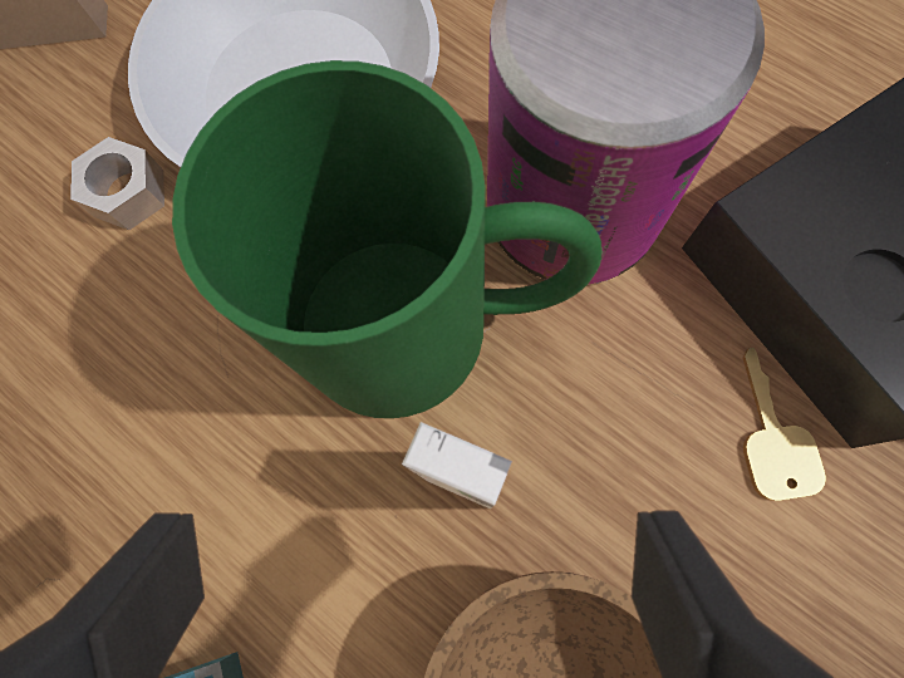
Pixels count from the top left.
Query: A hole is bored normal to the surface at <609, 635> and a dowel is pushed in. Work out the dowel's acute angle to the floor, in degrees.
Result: 38°
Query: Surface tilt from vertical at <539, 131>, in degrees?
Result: 0°
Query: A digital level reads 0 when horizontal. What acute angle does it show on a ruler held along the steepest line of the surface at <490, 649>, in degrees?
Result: 45°
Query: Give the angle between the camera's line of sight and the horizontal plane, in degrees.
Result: 74°
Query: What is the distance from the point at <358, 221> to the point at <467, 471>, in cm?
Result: 12.2 centimeters
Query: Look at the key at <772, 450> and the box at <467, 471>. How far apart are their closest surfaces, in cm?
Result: 9.3 centimeters
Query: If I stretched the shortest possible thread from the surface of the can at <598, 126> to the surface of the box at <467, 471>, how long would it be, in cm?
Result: 8.1 centimeters
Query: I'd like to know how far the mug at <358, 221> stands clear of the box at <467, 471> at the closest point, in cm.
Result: 1.7 centimeters
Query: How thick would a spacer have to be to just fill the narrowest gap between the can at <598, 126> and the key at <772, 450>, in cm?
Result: 5.5 centimeters
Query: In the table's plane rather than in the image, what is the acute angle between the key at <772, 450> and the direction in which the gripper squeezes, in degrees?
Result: 82°
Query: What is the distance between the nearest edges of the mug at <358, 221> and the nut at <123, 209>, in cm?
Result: 8.0 centimeters
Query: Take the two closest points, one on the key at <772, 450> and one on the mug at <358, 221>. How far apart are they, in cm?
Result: 8.1 centimeters
